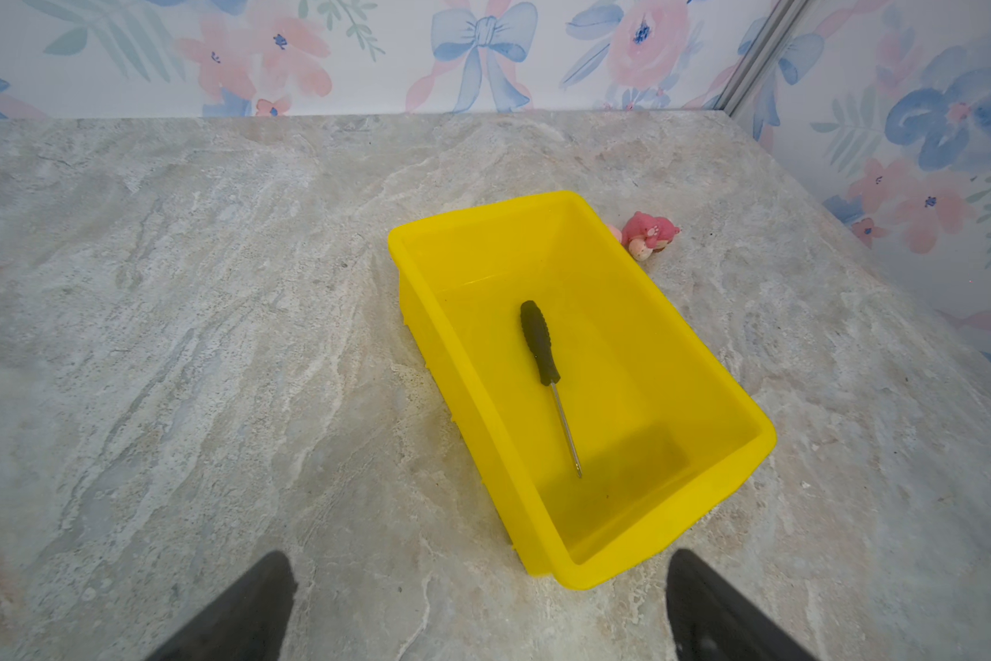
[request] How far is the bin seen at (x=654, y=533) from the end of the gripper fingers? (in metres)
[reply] 0.148
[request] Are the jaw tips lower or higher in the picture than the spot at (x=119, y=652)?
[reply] higher
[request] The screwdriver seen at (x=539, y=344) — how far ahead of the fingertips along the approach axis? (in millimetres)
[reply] 227
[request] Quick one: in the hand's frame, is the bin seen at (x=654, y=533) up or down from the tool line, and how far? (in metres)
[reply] 0.085 down
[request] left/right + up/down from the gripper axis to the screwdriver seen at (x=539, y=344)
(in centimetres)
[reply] 5.2 right, 5.6 down
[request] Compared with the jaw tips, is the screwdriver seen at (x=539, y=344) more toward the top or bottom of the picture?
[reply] top
